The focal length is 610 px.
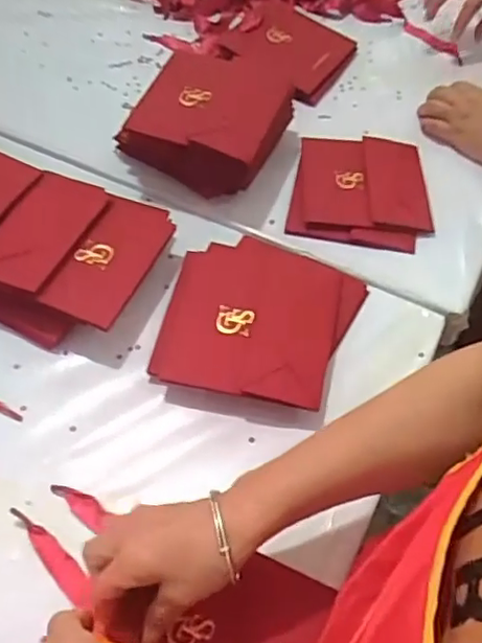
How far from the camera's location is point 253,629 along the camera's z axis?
0.429 m

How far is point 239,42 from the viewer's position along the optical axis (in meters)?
0.786

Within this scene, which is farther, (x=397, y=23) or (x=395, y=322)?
(x=397, y=23)

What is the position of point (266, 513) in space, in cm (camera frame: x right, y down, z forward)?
(1.6, 11.9, 37.9)

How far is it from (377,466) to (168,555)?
0.463 ft

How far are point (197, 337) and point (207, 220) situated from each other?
164 mm

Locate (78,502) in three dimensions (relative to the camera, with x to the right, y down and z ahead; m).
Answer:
(-0.127, 0.142, 0.482)

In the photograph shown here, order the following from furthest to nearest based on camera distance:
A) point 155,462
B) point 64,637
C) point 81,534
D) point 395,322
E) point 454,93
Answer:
point 454,93, point 395,322, point 155,462, point 81,534, point 64,637

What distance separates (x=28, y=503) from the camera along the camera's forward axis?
19.04 inches

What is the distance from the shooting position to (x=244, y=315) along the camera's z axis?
55.5 centimetres

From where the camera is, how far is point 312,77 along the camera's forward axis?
802 millimetres

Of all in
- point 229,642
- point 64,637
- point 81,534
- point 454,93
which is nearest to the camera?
point 64,637

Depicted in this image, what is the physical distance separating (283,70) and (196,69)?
5.42 inches

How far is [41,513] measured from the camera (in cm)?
47.9

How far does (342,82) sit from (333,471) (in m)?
0.601

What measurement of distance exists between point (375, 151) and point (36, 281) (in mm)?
416

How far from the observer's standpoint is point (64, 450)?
1.690 feet

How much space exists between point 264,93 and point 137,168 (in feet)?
0.602

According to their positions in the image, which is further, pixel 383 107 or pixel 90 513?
pixel 383 107

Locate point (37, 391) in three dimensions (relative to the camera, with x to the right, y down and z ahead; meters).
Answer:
(-0.179, 0.062, 0.543)

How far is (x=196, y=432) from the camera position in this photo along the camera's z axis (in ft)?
1.738

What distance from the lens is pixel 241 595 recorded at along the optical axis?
1.437 ft

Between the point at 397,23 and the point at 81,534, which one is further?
the point at 397,23
